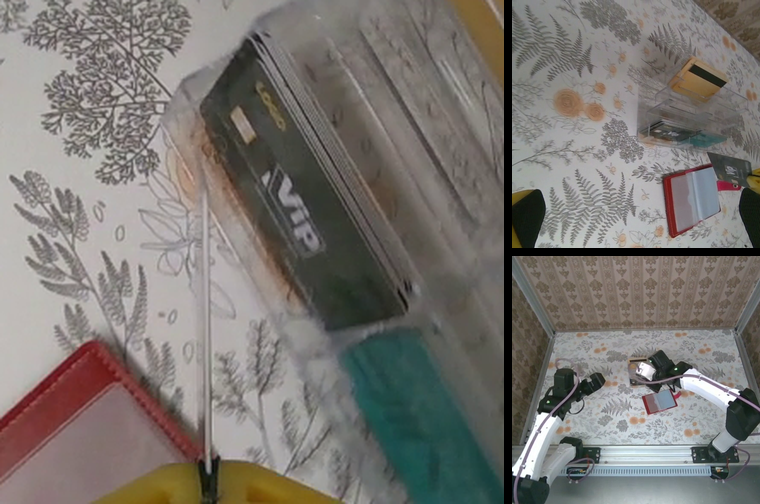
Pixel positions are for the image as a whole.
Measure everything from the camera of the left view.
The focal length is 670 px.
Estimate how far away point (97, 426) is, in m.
0.22
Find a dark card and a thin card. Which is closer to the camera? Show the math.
Dark card: pixel (306, 202), depth ≈ 20.4 cm
Thin card: pixel (205, 330), depth ≈ 23.3 cm
Comparison: 20.4 < 23.3
Closer: dark card
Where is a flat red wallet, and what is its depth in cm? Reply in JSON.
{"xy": [43, 458], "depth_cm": 21.5}
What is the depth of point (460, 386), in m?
0.19
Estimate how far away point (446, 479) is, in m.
0.21
